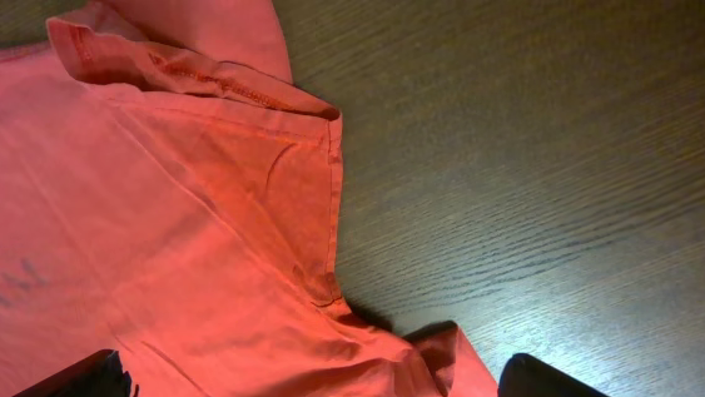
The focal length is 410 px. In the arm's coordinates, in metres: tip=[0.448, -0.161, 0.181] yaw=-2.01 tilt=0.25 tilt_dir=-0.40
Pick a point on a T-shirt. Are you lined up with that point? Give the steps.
T-shirt: pixel (128, 149)
Where the gripper would land: (315, 227)
Gap right in the picture ≈ -0.127 m
Gap up in the picture ≈ 0.052 m
Picture right, in the arm's axes = (cos(yaw), sin(yaw)) = (cos(-2.01), sin(-2.01)) = (-0.425, -0.905)
Picture up, in the arm's axes = (-sin(yaw), cos(yaw)) = (0.905, -0.425)
Move = gap right · picture right + gap up · picture up = -0.127 · (-0.425, -0.905) + 0.052 · (0.905, -0.425) = (0.101, 0.093) m
Target = tip + move = (0.448, -0.161) + (0.101, 0.093) = (0.549, -0.068) m
Distance to move = √(0.101² + 0.093²) = 0.137 m
Lined up (within 0.02 m)? 0.137 ≥ 0.02, so no
